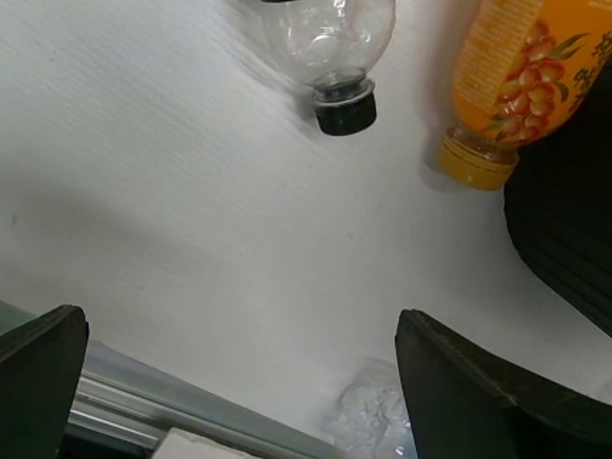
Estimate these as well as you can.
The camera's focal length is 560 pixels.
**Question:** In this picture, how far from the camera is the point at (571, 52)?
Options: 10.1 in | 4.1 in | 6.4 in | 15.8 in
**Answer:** 10.1 in

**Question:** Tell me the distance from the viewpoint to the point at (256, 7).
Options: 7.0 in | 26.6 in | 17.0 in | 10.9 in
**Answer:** 10.9 in

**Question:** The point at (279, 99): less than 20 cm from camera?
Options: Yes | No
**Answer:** No

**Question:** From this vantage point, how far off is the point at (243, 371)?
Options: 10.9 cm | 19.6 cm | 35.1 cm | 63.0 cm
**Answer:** 35.1 cm

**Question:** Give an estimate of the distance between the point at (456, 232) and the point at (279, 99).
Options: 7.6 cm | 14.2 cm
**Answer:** 14.2 cm

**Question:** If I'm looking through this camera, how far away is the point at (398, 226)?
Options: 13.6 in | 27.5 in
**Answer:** 13.6 in

